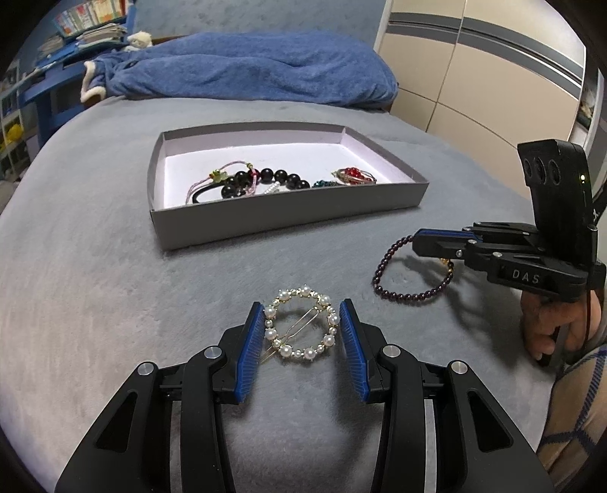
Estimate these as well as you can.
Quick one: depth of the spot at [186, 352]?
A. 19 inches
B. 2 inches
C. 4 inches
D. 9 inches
C.
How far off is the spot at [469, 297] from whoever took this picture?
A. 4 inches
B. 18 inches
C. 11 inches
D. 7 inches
D.
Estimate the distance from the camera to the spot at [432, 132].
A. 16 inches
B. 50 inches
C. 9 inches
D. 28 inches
B.
